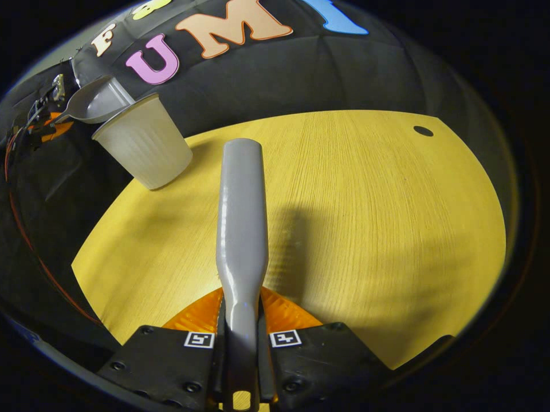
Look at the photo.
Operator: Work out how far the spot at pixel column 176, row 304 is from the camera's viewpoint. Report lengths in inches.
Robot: 6.5 inches
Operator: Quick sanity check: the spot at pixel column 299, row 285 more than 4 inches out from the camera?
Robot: Yes
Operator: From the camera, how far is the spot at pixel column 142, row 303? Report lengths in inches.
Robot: 6.7 inches
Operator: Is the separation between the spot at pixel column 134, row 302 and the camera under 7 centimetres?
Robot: No
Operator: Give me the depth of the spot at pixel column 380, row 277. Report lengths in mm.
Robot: 144 millimetres
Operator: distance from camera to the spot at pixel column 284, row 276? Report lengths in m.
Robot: 0.171 metres
